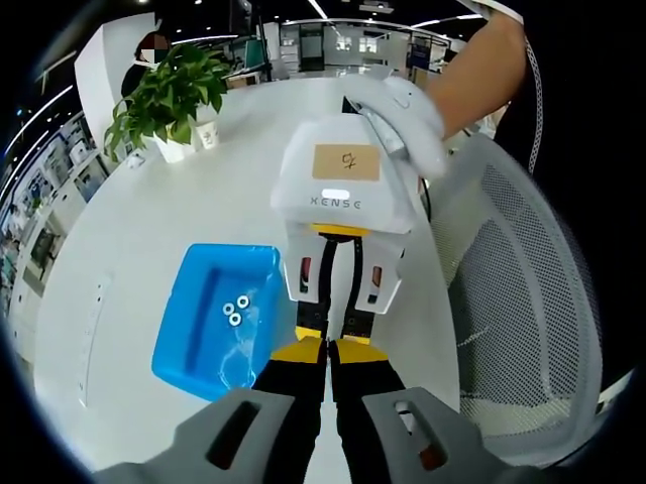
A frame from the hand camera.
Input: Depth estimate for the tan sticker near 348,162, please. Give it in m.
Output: 0.097m.
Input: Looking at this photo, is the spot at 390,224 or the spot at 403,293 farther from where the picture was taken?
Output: The spot at 403,293.
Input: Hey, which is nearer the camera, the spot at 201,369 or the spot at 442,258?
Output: The spot at 201,369.
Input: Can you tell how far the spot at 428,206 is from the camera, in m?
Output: 0.333m.
